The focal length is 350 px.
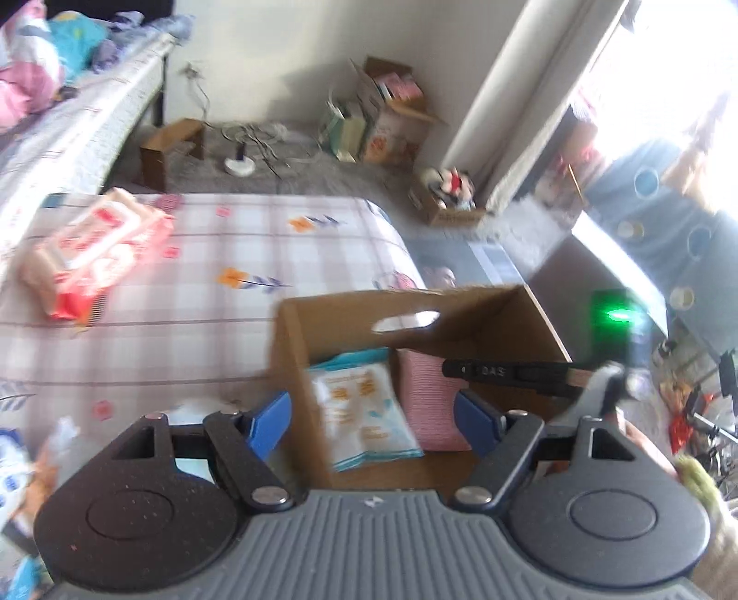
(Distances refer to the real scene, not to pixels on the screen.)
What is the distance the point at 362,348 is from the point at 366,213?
0.916 ft

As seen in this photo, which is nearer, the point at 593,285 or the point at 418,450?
the point at 418,450

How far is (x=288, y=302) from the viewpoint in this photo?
254 mm

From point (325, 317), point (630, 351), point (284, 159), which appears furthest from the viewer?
point (284, 159)

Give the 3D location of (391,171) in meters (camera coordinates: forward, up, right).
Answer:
(1.670, 0.754, 0.097)

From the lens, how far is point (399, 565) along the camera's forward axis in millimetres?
44

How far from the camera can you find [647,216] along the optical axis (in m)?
1.615

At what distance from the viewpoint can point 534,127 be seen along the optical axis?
1259mm

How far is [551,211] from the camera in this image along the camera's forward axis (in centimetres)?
216.7

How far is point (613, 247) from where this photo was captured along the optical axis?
3.745 ft

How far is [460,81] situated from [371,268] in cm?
134.2

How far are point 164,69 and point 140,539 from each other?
184.9cm

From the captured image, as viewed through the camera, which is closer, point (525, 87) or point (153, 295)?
point (153, 295)

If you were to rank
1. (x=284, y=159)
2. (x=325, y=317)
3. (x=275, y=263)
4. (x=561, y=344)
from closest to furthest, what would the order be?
(x=325, y=317), (x=561, y=344), (x=275, y=263), (x=284, y=159)

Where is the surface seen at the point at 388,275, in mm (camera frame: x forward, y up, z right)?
(479, 59, 22)

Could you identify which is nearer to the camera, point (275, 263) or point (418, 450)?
point (418, 450)

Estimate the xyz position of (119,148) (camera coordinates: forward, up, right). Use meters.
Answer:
(0.779, 0.540, -0.806)

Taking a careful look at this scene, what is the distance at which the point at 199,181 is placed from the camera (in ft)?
3.961

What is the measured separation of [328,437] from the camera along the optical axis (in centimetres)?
27.7

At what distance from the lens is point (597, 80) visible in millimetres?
1664

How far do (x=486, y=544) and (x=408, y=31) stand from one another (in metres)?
1.992

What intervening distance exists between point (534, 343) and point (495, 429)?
0.302 metres

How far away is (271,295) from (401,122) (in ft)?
4.665
